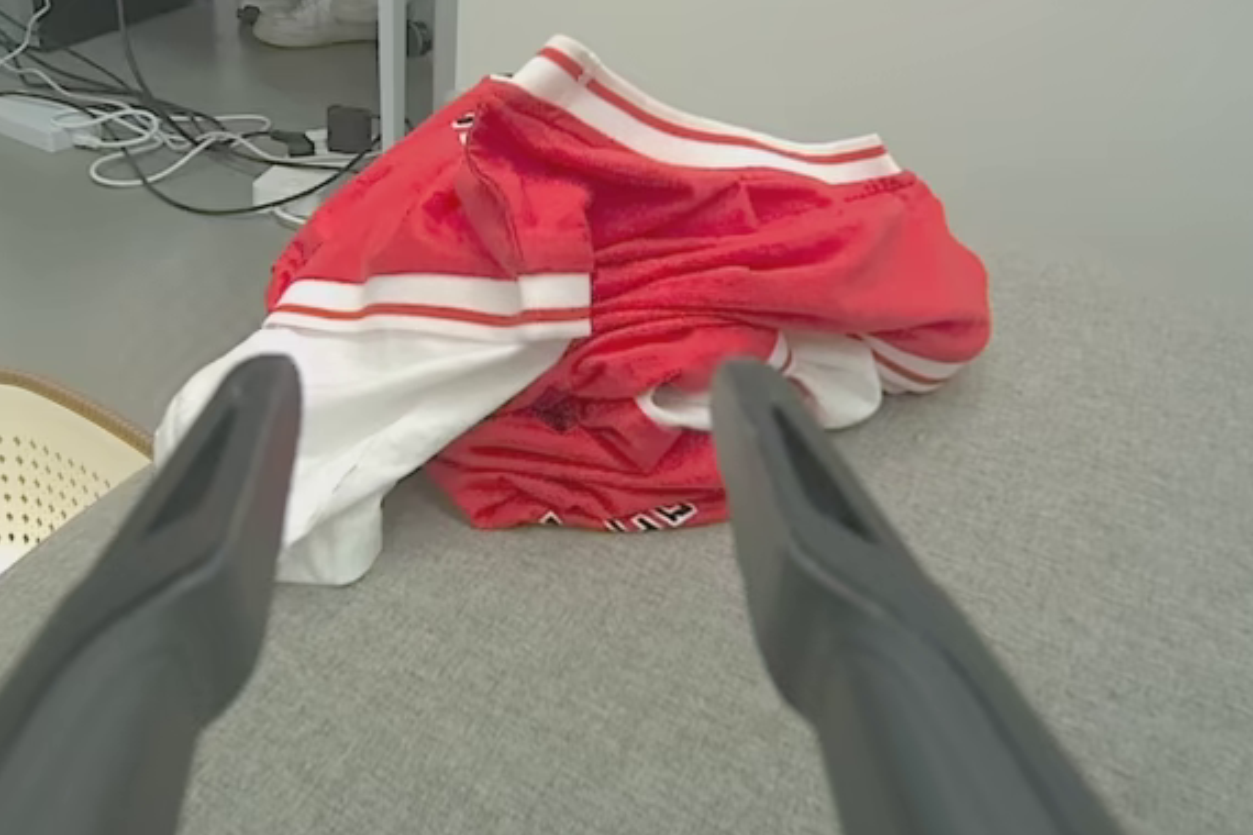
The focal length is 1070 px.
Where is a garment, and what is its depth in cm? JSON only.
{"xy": [585, 245], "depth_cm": 27.9}
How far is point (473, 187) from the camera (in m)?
0.286
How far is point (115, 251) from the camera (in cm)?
158.7
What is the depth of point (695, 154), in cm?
31.9
